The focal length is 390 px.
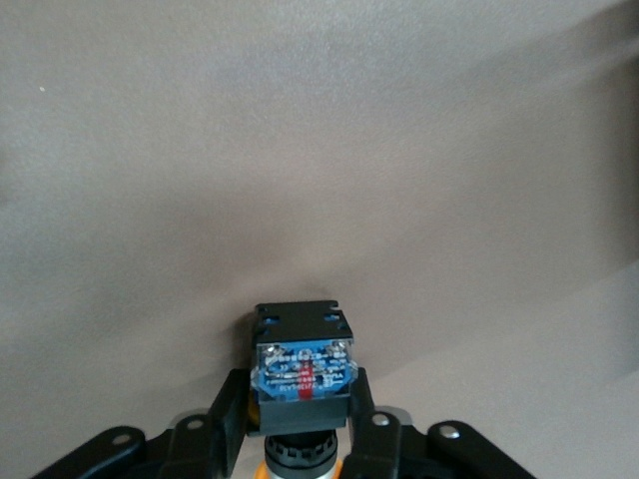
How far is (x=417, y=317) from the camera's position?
0.169 meters

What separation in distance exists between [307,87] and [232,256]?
2.56 inches

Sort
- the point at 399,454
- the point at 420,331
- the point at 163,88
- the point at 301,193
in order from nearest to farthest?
the point at 399,454, the point at 163,88, the point at 301,193, the point at 420,331

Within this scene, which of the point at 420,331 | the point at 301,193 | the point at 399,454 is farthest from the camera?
the point at 420,331

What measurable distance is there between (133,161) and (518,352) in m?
0.189

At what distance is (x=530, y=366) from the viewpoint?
0.194 m

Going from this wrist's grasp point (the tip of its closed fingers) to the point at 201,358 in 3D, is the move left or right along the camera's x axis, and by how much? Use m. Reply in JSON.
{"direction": "left", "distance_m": 0.037}

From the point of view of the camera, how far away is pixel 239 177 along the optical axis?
134mm

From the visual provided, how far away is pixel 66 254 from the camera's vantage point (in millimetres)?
128

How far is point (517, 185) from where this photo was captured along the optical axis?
0.526 ft

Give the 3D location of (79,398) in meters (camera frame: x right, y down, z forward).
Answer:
(-0.091, 0.058, 0.144)

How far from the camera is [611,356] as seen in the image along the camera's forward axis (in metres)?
0.206

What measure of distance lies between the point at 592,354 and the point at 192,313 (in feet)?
0.663

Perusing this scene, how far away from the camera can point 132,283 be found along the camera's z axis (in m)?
0.136

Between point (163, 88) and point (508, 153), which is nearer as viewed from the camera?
point (163, 88)

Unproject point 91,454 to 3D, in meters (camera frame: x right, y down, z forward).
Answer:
(-0.061, 0.055, 0.100)

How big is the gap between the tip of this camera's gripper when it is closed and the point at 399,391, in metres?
0.049

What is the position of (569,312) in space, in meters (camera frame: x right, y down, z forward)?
(0.122, 0.034, 0.189)

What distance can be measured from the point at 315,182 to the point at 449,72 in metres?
0.063

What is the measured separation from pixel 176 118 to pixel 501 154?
123mm

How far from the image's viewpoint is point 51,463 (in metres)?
0.149

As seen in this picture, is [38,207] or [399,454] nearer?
[399,454]

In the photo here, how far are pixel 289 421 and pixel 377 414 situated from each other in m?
0.031

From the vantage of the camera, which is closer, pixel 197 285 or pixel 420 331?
pixel 197 285

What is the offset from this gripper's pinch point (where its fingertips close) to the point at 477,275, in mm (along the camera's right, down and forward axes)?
(78, -48, 5)

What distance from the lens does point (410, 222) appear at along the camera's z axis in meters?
0.154

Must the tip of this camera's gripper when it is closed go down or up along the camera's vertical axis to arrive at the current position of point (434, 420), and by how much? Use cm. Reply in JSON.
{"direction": "down", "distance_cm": 2.5}
